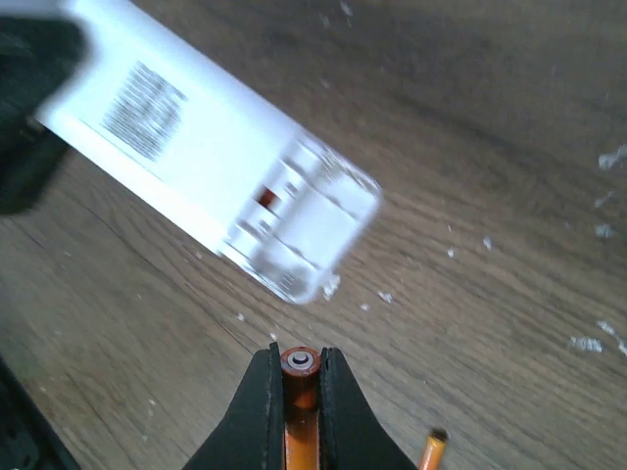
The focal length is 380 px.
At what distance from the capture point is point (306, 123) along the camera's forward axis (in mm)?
317

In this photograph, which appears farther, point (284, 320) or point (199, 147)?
point (284, 320)

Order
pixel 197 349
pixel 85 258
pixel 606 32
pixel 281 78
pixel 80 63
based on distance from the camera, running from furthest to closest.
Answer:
pixel 85 258
pixel 281 78
pixel 197 349
pixel 606 32
pixel 80 63

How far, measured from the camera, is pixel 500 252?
24.3 centimetres

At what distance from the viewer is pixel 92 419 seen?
339mm

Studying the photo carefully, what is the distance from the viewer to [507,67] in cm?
26.4

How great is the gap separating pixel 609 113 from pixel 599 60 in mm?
38

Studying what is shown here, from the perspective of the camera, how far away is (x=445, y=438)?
0.233 meters

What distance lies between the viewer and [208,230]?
130mm

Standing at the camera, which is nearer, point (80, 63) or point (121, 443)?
point (80, 63)

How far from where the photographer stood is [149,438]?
0.313m

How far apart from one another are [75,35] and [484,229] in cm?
23.6

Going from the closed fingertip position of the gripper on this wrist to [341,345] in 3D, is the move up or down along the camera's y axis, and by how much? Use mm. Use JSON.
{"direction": "down", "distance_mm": 43}

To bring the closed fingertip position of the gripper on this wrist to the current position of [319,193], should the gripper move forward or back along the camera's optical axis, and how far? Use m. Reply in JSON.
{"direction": "forward", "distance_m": 0.036}

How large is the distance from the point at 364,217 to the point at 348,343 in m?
0.157

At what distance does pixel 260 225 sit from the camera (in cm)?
13.0

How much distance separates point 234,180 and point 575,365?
0.715ft

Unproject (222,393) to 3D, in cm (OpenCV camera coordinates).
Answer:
(-6.9, 12.3, 29.6)

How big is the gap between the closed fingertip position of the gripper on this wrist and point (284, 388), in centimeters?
1.3

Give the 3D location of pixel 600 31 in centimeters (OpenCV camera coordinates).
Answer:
(18.8, -13.2, 24.7)

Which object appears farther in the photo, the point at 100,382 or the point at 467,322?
the point at 100,382

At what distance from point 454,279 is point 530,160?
0.092 meters

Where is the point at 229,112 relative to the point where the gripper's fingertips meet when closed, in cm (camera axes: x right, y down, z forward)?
(-2.8, -7.4, 2.8)

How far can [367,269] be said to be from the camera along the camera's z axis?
273mm

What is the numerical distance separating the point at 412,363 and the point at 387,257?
0.239 feet

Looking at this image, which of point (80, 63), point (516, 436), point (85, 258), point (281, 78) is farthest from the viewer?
point (85, 258)

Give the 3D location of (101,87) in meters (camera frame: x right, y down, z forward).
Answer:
(-0.071, -0.049, 0.127)
